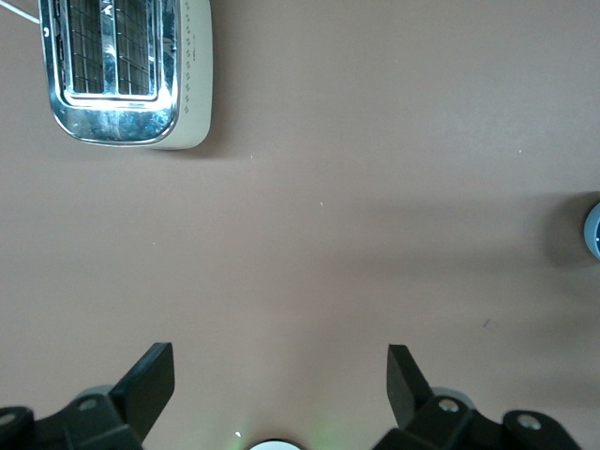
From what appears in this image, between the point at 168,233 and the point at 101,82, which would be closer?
the point at 101,82

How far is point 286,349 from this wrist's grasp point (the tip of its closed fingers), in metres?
0.53

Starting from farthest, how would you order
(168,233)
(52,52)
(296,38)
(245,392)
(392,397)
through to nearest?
(245,392) → (168,233) → (296,38) → (52,52) → (392,397)

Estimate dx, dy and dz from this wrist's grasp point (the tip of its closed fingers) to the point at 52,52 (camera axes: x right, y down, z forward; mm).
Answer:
(-273, -263, 245)

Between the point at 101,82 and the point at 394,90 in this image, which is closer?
the point at 101,82

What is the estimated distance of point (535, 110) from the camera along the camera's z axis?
0.59m

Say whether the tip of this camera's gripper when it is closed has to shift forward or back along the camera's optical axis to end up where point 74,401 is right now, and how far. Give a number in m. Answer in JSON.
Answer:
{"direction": "back", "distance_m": 0.053}

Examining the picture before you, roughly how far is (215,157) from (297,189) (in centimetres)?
14.6

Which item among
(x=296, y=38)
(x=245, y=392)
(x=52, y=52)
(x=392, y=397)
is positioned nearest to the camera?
(x=392, y=397)

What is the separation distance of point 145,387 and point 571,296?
754 millimetres

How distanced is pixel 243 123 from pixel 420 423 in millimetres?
554

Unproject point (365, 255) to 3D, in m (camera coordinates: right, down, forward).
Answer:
(0.108, 0.046, 0.633)

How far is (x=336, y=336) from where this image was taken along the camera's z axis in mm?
662

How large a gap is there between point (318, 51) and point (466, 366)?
2.017 ft

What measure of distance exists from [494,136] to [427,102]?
5.00 inches

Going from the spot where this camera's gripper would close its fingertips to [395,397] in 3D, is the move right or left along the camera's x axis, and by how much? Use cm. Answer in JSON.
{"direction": "right", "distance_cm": 4.5}

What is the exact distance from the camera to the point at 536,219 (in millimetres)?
622

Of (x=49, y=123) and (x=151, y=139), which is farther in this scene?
(x=49, y=123)

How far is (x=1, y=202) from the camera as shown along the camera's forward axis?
0.61 meters

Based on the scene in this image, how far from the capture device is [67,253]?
630 mm

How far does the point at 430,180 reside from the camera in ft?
2.00

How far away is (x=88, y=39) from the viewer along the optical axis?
0.43 meters

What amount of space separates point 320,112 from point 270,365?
458mm

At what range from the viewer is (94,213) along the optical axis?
0.62 m

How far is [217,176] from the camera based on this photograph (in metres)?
0.61

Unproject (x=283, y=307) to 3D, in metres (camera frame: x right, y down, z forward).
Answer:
(-0.035, 0.141, 0.651)

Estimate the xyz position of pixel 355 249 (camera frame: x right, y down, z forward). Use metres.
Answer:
(0.092, 0.036, 0.631)
